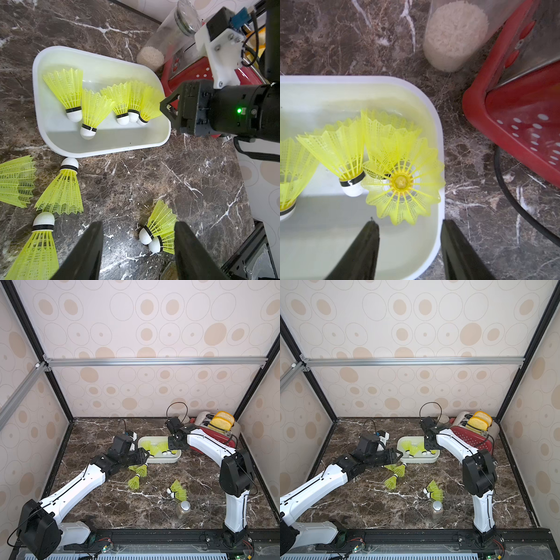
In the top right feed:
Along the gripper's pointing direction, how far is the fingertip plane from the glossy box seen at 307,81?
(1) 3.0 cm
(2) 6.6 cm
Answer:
2
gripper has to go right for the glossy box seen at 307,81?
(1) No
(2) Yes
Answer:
1
